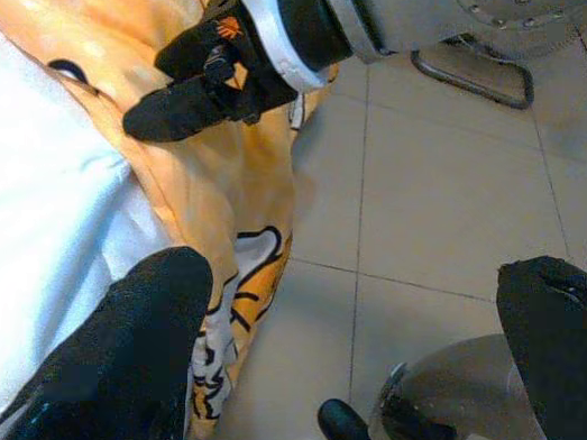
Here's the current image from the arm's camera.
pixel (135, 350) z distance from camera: 6.8 centimetres.
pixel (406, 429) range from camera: 45.3 centimetres.
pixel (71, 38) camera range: 26.4 centimetres.
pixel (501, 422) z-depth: 33.5 centimetres.
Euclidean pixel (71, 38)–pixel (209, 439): 63.3 centimetres.
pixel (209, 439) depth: 71.3 centimetres.
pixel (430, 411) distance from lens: 43.0 centimetres.
